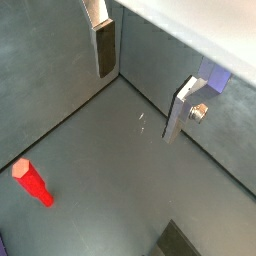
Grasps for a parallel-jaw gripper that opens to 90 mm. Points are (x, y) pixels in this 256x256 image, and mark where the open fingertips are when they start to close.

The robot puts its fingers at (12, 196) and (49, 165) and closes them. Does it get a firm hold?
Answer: Yes

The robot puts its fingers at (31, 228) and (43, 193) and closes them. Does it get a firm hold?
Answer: No

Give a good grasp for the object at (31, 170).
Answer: [[17, 197], [43, 165]]

